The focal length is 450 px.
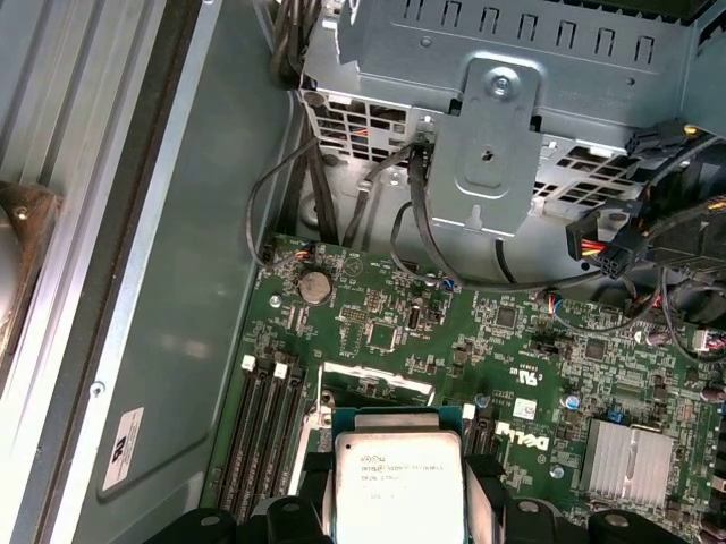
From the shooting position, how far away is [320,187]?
0.308 metres

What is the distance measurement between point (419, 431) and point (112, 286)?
0.367 ft

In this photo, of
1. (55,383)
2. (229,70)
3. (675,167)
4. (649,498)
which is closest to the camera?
(55,383)

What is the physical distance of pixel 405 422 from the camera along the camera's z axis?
0.516 ft

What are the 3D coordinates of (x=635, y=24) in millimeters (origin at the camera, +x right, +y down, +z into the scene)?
(133, -124, 216)

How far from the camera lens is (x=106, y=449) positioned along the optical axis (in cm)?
16.6

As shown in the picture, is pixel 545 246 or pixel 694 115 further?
pixel 545 246

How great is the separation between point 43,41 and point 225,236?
0.847ft

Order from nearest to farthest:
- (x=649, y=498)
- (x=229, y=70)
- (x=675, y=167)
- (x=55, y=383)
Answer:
1. (x=55, y=383)
2. (x=229, y=70)
3. (x=675, y=167)
4. (x=649, y=498)

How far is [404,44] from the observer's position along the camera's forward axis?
0.222 m

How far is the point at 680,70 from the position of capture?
0.696 ft

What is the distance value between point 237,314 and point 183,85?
0.527 ft

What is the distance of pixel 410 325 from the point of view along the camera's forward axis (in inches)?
10.89

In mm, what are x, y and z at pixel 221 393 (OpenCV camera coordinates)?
(-89, 73, 281)

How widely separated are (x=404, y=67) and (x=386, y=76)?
0.40 inches

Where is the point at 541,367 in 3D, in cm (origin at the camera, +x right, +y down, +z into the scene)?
(11.2, 5.7, 28.2)

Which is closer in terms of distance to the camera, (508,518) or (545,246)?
(508,518)

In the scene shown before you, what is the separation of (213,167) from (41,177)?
8.50 inches

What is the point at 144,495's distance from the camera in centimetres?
20.6

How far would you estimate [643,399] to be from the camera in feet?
0.906

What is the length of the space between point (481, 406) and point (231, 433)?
15.8 cm

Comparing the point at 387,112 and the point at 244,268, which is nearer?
the point at 387,112

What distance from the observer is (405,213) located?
0.311 m
